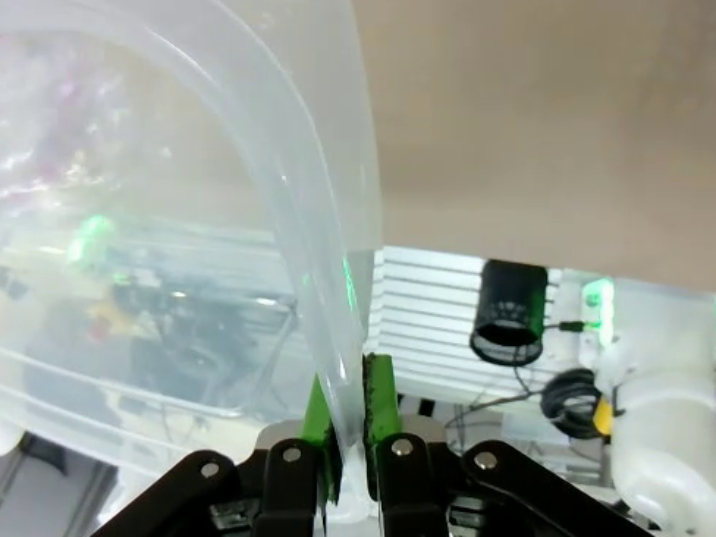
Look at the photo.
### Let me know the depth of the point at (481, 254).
397 millimetres

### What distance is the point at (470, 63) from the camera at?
290 millimetres

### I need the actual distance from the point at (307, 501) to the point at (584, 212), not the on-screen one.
308 millimetres

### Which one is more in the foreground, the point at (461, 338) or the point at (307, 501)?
the point at (307, 501)

